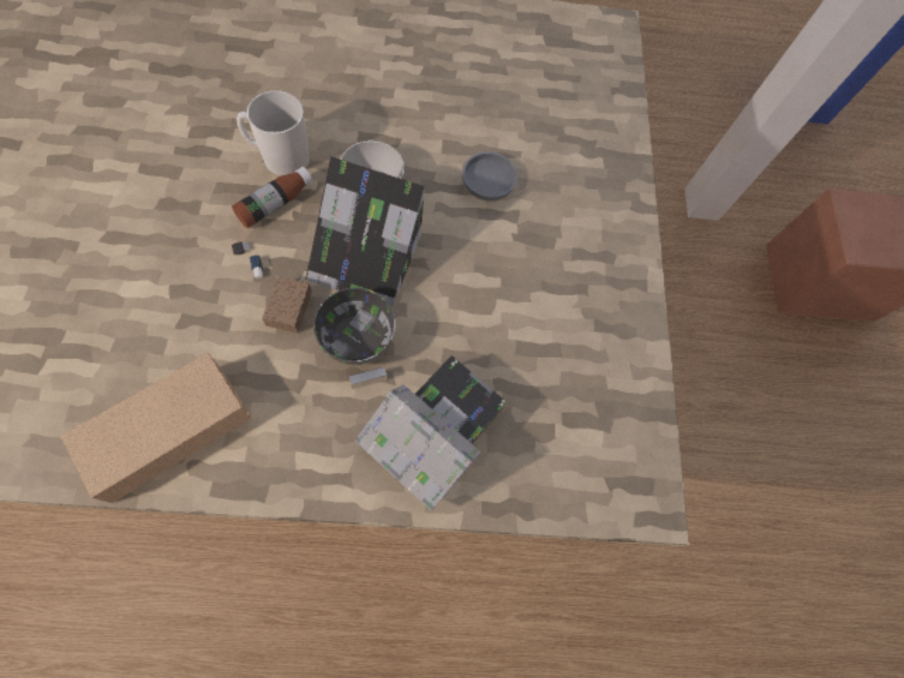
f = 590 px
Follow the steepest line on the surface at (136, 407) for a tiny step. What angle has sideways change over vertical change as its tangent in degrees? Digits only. 90
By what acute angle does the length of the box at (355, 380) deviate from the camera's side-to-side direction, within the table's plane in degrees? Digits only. 17
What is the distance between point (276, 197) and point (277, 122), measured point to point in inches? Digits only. 6
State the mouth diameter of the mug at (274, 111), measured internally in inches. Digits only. 3
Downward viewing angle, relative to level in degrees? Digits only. 67
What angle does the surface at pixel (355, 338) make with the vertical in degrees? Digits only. 90
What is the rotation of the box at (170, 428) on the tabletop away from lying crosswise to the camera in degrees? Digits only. 36
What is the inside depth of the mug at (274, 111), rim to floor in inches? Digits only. 4
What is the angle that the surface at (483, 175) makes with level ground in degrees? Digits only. 0
